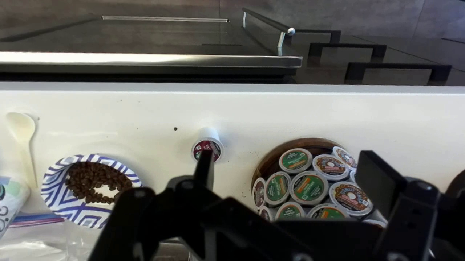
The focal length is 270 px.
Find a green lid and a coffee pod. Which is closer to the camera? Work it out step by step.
Green lid: at (308, 188), depth ≈ 34.6 cm
Coffee pod: at (207, 137), depth ≈ 38.1 cm
Compare the depths: 34.6 < 38.1
Answer: green lid
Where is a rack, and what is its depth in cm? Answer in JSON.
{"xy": [270, 164], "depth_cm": 43.9}
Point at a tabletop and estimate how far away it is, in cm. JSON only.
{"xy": [399, 119], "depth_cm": 44.4}
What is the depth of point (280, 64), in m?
0.437
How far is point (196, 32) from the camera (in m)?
1.076
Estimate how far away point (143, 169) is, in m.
0.446
